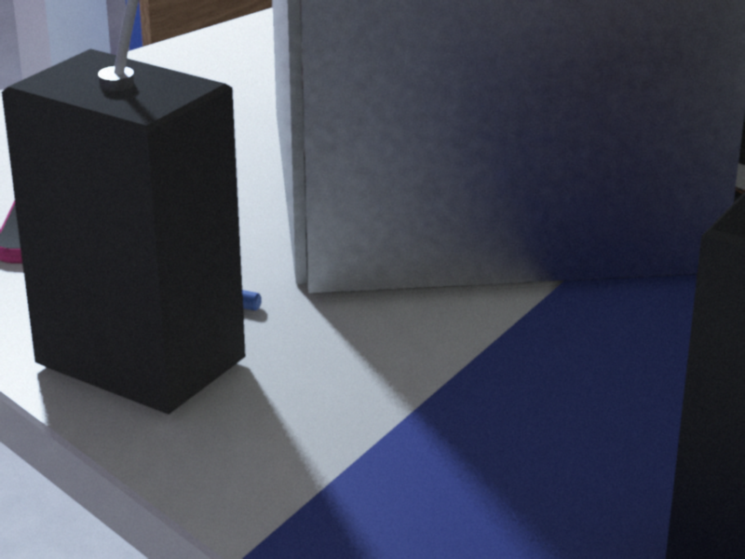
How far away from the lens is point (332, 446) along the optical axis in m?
0.645

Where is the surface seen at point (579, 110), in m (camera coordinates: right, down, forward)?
(0.092, -0.075, 0.713)

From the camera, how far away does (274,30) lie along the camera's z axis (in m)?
0.890

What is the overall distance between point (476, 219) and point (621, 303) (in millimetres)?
78

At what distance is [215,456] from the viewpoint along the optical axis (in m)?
0.639

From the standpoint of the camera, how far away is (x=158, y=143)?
0.605 m

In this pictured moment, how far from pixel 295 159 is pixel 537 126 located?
0.110 metres

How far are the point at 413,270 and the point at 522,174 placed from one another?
6.8 centimetres

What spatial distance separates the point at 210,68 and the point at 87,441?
15.87 inches

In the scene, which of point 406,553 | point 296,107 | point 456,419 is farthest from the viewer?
point 296,107

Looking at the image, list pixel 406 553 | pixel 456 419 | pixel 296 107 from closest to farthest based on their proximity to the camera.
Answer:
1. pixel 406 553
2. pixel 456 419
3. pixel 296 107

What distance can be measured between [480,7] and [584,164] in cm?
9.1

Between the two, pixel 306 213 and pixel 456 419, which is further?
pixel 306 213

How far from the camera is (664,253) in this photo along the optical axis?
754 mm

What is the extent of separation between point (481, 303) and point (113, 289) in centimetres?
18.4

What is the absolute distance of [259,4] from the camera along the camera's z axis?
1676mm

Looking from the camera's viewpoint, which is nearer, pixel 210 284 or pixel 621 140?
pixel 210 284

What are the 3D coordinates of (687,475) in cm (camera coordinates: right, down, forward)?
(10.2, 6.4, 51.9)

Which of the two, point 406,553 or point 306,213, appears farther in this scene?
point 306,213

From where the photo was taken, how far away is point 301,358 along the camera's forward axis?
703 millimetres

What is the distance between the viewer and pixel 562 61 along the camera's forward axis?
701mm

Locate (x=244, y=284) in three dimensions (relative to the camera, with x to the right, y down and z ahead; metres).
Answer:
(-0.061, 0.002, 0.760)

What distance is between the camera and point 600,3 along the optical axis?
689 millimetres
